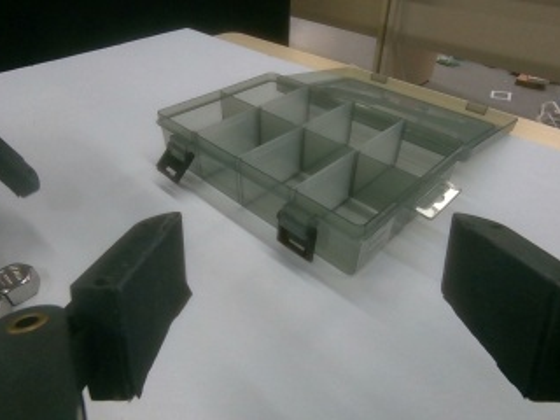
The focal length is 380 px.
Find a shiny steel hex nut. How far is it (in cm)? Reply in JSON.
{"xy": [14, 280], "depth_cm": 20.7}
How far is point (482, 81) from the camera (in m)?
2.246
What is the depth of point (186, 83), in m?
0.452
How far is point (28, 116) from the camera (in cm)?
37.9
